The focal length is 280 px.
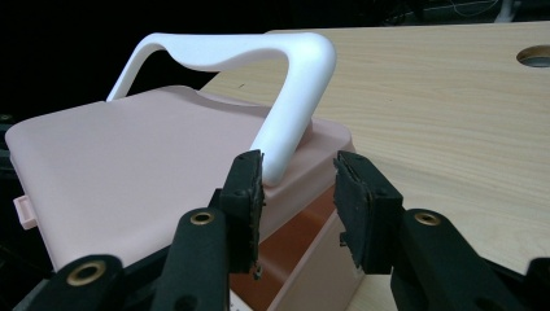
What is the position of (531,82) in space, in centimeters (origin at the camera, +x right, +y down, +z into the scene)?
(30.1, -8.6, 32.7)

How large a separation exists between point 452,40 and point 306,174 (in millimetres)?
432

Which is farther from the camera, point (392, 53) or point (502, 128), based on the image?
point (392, 53)

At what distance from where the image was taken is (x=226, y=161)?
0.151 metres

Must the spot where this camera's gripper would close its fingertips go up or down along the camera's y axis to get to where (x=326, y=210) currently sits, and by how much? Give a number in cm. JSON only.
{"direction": "down", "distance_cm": 4.7}

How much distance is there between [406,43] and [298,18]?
1.333 m

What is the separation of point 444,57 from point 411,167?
8.31 inches

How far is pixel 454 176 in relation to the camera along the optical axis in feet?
0.930

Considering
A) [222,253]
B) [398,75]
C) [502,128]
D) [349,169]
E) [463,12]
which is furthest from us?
[463,12]

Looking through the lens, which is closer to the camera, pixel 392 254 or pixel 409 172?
pixel 392 254

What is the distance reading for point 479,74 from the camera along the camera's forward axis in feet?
1.191

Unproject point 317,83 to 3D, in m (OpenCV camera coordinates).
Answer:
(0.017, -0.029, 0.112)

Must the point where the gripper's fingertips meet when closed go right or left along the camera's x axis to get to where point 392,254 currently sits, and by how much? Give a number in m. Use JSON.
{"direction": "right", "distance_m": 0.023}

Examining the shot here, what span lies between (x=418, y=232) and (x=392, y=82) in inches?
15.52

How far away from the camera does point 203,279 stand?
0.051m

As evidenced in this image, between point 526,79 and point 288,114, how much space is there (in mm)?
374

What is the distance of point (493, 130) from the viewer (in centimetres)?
30.3

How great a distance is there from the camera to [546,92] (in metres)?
0.310

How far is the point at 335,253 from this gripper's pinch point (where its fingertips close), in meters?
0.088

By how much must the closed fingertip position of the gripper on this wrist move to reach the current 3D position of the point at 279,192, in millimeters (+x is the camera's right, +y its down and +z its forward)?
(-7, 7, 5)

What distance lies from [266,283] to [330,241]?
5.35 inches

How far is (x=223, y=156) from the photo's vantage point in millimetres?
159

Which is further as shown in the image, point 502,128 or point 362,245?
point 502,128

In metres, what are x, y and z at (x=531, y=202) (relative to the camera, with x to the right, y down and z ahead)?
(0.225, 0.041, 0.244)

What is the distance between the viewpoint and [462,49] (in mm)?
406

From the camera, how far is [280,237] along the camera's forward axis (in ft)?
0.970

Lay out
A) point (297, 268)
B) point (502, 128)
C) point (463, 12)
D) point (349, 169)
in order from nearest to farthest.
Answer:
point (349, 169), point (297, 268), point (502, 128), point (463, 12)
